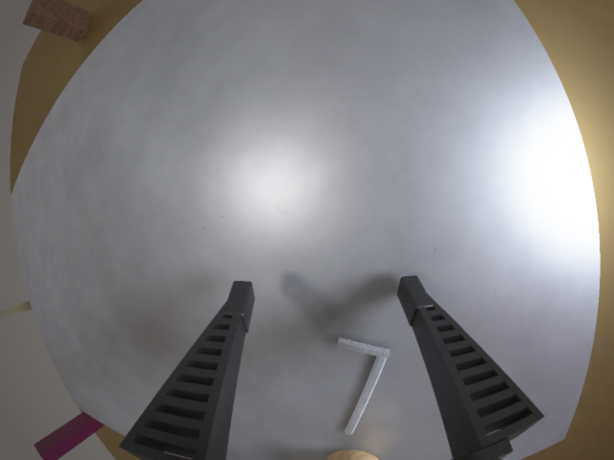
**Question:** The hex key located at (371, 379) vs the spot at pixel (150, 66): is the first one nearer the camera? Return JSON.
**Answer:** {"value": true}

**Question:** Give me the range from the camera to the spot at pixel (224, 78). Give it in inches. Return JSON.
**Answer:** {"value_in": 5.9}

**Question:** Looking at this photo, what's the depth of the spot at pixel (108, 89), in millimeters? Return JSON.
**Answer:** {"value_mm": 185}

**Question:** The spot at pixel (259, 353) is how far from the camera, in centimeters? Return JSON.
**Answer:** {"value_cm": 16.7}

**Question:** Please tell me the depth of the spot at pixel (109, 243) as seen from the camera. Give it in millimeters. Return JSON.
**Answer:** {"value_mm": 201}

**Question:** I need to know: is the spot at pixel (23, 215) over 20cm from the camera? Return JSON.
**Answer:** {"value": true}

